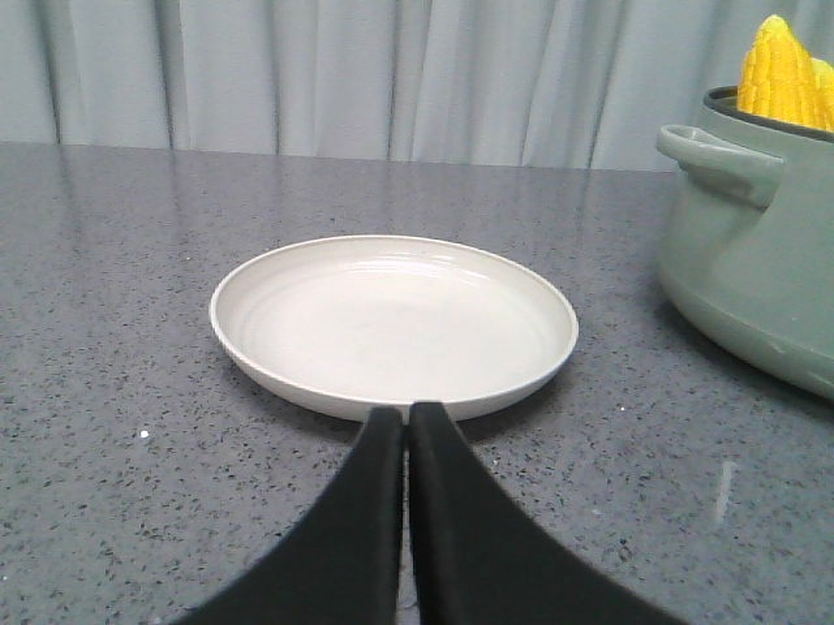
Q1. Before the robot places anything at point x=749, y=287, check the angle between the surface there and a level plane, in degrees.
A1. 87

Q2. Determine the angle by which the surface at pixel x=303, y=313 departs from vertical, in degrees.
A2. 85

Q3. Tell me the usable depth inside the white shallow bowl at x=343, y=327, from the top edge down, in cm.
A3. 2.2

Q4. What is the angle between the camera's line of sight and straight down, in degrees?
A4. 63

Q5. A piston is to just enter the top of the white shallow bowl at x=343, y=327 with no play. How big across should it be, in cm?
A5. 19.0

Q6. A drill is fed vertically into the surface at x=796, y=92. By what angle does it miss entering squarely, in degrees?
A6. 33

